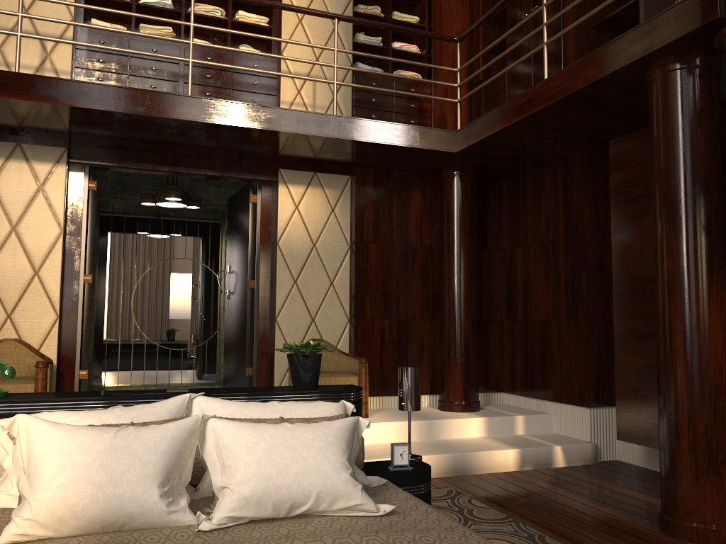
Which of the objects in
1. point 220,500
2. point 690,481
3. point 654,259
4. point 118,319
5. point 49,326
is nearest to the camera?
point 220,500

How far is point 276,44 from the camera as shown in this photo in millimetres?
5081

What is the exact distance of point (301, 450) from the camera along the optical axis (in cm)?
181

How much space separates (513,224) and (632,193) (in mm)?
1677

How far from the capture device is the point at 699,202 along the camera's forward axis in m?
2.84

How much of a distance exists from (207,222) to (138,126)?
2533 millimetres

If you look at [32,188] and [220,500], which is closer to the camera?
[220,500]

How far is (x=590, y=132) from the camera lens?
4.12 metres

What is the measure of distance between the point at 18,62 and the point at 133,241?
2801 mm

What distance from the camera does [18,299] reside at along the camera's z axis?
419 cm

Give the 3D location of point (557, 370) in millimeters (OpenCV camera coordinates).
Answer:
(1447, 730, 4676)

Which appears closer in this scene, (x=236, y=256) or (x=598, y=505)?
(x=598, y=505)

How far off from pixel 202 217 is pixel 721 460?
519 centimetres

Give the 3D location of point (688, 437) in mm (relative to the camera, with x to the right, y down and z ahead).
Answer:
(1442, 733, 2783)

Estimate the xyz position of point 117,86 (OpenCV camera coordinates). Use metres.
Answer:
(-1.49, -1.12, 3.80)

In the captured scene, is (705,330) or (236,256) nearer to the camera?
(705,330)

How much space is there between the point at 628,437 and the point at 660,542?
909mm

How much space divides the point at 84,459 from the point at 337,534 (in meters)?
0.68

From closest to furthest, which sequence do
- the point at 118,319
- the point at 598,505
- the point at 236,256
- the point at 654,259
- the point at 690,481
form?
the point at 690,481 < the point at 654,259 < the point at 598,505 < the point at 236,256 < the point at 118,319

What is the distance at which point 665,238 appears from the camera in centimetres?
292

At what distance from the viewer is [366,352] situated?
194 inches

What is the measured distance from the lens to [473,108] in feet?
18.4

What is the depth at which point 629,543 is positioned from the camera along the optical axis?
2721mm
